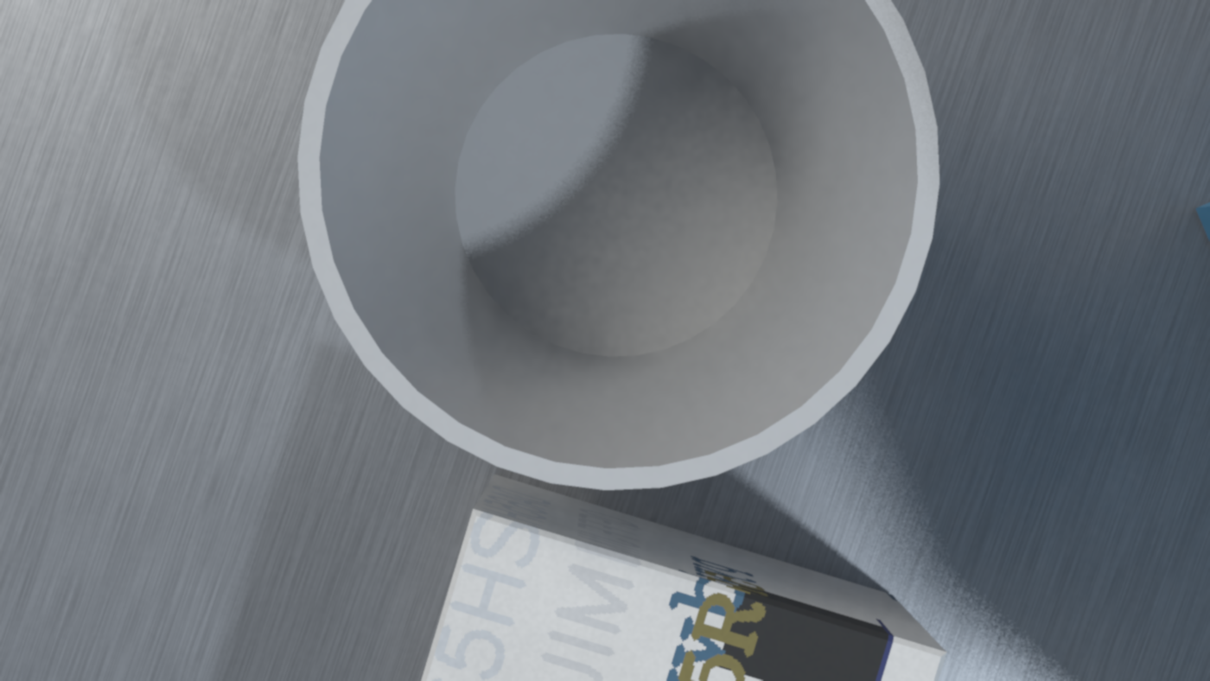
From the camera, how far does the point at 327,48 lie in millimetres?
309

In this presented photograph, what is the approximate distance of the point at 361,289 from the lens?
317mm

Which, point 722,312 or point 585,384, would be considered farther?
point 722,312

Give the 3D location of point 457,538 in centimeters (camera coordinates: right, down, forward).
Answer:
(-2.6, 3.5, 39.4)

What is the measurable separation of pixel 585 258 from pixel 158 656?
0.103 meters

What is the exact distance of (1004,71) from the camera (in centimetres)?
39.3

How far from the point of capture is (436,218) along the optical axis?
375 millimetres

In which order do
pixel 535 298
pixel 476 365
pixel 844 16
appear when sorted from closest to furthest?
1. pixel 844 16
2. pixel 476 365
3. pixel 535 298

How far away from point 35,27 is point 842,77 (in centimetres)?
14.8

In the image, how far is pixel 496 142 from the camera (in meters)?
0.389

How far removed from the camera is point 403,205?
0.353 m

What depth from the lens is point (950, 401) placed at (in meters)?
0.394

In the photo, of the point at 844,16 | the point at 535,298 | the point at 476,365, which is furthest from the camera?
the point at 535,298

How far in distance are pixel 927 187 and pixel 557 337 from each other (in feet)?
0.324

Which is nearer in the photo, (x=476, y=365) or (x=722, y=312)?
(x=476, y=365)

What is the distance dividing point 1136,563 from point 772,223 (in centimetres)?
8.8

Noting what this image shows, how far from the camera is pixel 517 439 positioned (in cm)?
31.6

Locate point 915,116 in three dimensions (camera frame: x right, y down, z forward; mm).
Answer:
(43, -31, 309)

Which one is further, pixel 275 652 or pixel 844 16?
pixel 275 652

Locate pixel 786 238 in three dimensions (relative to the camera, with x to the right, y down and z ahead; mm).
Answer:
(31, -17, 379)

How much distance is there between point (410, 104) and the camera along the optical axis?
349 mm
